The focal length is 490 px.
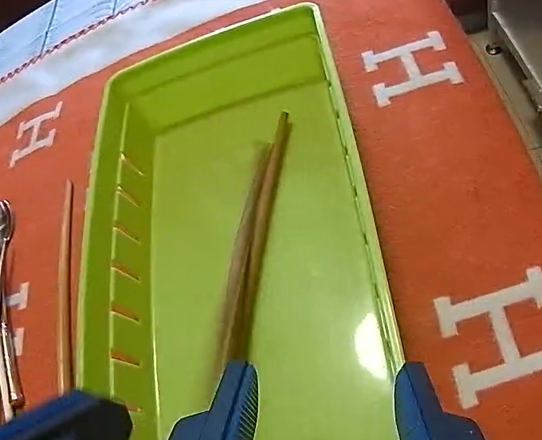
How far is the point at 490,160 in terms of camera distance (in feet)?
0.674

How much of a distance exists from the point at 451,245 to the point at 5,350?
0.240m

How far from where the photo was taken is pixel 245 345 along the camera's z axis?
20.2cm

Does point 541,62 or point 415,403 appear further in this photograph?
point 541,62

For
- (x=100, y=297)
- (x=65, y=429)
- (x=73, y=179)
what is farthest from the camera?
(x=73, y=179)

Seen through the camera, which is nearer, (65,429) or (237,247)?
(65,429)

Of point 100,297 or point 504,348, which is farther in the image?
point 100,297

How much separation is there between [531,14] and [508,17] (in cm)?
11.6

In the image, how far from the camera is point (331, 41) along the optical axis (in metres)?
0.277

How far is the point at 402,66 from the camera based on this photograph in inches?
9.83

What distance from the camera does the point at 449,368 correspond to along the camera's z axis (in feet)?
0.554

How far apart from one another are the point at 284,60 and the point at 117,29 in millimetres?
196

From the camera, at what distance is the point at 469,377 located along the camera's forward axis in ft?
0.540

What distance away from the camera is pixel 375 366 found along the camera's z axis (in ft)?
0.582

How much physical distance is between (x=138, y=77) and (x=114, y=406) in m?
0.179

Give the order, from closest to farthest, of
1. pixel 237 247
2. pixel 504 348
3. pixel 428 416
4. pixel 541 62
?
pixel 428 416, pixel 504 348, pixel 237 247, pixel 541 62

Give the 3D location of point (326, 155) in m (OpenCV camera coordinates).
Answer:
(0.026, -0.031, 0.234)

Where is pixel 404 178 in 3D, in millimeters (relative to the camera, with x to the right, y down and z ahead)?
(60, -19, 216)

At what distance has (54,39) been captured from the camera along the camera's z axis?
41.8 centimetres

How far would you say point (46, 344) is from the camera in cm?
24.2

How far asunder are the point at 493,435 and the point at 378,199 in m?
0.113

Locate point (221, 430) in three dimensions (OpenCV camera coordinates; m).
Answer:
(-0.011, 0.042, 0.091)
